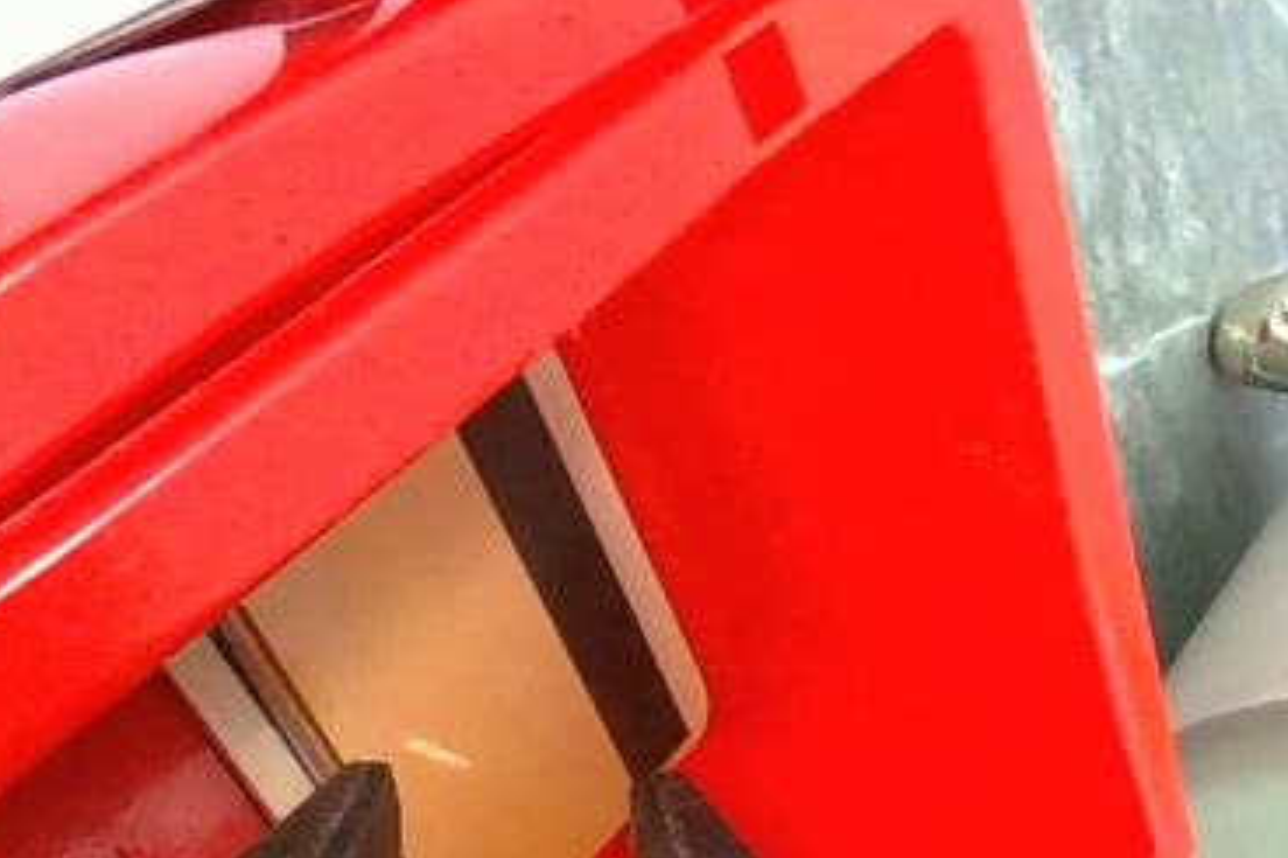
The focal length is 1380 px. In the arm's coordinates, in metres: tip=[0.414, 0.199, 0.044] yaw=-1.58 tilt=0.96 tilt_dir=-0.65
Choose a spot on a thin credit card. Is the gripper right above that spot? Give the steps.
Thin credit card: pixel (474, 635)
Spot straight below the gripper: (379, 730)
Offset right in the picture ≈ 0.015 m
Offset up in the picture ≈ 0.011 m
Picture right, in the arm's axes = (cos(yaw), sin(yaw)) = (cos(-1.58), sin(-1.58)) = (-0.009, -1.000)
Picture up, in the arm's axes = (-sin(yaw), cos(yaw)) = (1.000, -0.009)
Move = offset right × picture right + offset up × picture up = 0.015 × (-0.009, -1.000) + 0.011 × (1.000, -0.009) = (0.011, -0.015) m
Target = tip + move = (0.414, 0.199) + (0.011, -0.015) = (0.425, 0.184) m
Distance to move = √(0.011² + (-0.015)²) = 0.019 m
Lined up (within 0.02 m)? 0.019 < 0.02, so yes
